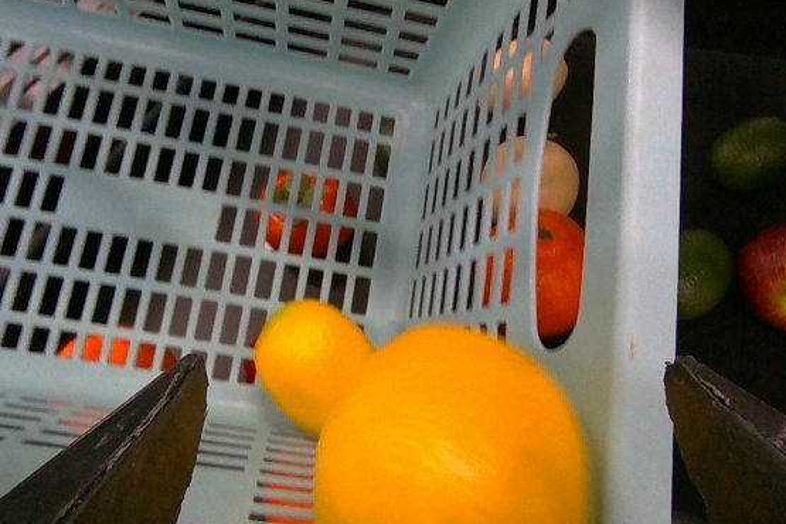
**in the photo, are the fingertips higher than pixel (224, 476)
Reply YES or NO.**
YES.

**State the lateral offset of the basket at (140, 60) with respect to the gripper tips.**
The left-right offset of the basket at (140, 60) with respect to the end effector is 15.4 centimetres left.

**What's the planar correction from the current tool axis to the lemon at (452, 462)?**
To line the gripper up with the lemon at (452, 462) in its own frame, it should move 0.8 centimetres right and 3.7 centimetres down.

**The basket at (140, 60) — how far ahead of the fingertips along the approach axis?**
The approach depth from the fingertips to the basket at (140, 60) is about 26.8 centimetres.

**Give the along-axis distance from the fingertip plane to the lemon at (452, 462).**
To be level with the lemon at (452, 462), the gripper must still advance 1.2 centimetres.

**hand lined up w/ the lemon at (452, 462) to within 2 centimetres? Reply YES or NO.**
NO

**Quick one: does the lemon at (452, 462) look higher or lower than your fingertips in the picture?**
The lemon at (452, 462) is lower in the picture.

